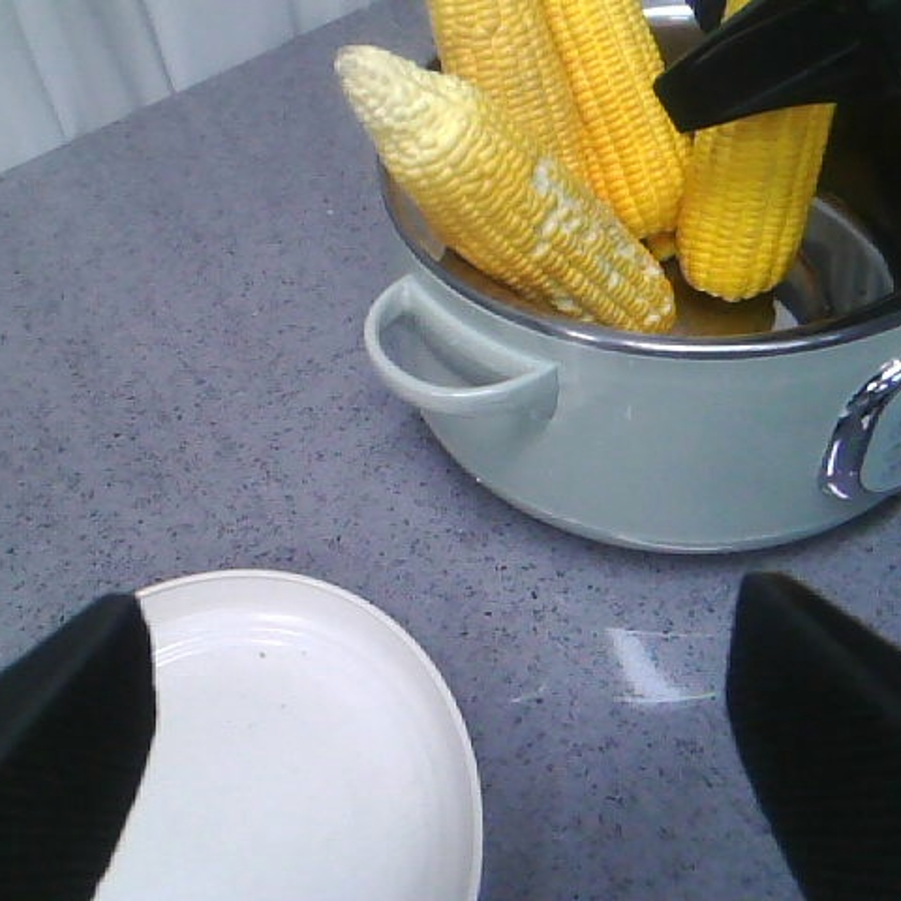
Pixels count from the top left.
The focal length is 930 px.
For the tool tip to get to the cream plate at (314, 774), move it 1.7 in left, 6.8 in down and 6.4 in forward.
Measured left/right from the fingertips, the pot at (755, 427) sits 4.1 in right.
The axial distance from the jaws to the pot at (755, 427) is 6.8 in.
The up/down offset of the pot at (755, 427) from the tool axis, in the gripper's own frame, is 1.7 in down.
